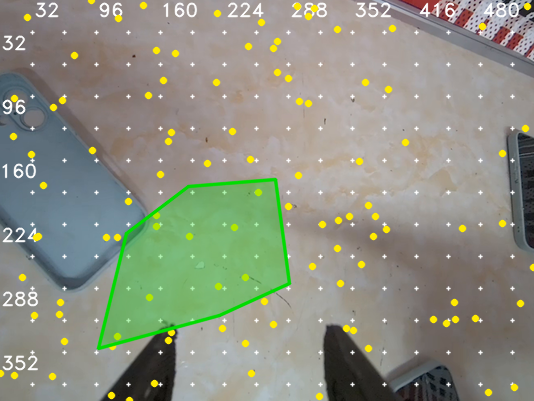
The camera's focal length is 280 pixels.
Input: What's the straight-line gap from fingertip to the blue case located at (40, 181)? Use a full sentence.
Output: The distance from the fingertips to the blue case located at (40, 181) is 7.7 inches.
